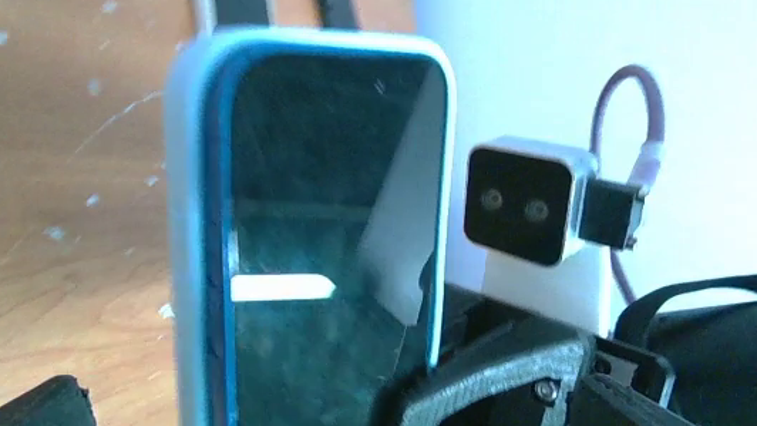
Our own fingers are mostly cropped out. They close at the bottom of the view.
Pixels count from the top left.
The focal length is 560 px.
> Aligning with the phone at 308,138. Lateral correction? Vertical correction? Answer in meters. Tell me briefly.
About 0.004 m left and 0.037 m up.
> Is the gripper going to be short of the phone at 308,138 even after moving 0.06 m in the direction it points?
No.
